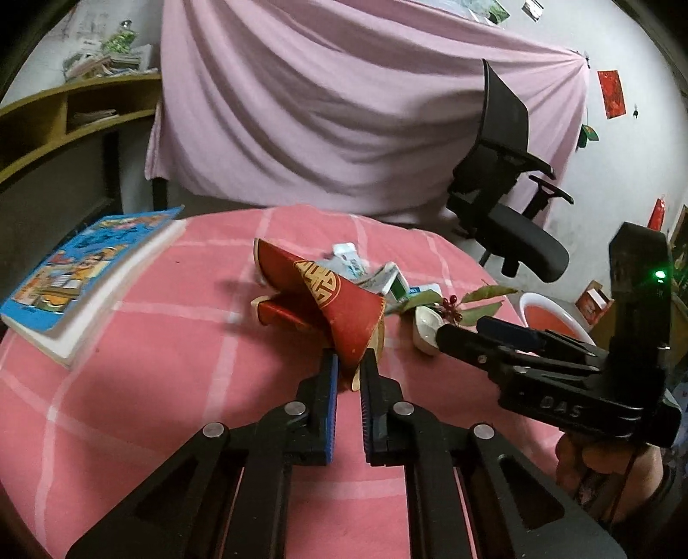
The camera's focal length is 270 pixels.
Q: Find the distance between pixel column 313, row 119 and the camera.
A: 342 mm B: 749 mm
A: B
Q: Depth of pixel column 505, row 161 from the viewer?
A: 883 mm B: 515 mm C: 1514 mm D: 300 mm
A: B
Q: quick q: pixel column 523, row 310 under 160 mm from the cam?
A: Yes B: No
A: B
Q: Which of pixel column 473, row 227 or pixel column 354, row 468 is the shorter distance from the camera?
A: pixel column 473, row 227 B: pixel column 354, row 468
A: B
Q: At what distance from the camera does pixel column 133, row 221 appear?
A: 357 mm B: 210 mm
A: B
Q: Compute the depth of pixel column 406, row 83 in camera coordinates.
A: 696 mm B: 92 mm C: 180 mm D: 354 mm
A: A
Q: Pixel column 473, row 227 from pixel column 406, row 83, distance?
A: 1065 mm B: 304 mm C: 569 mm
A: C
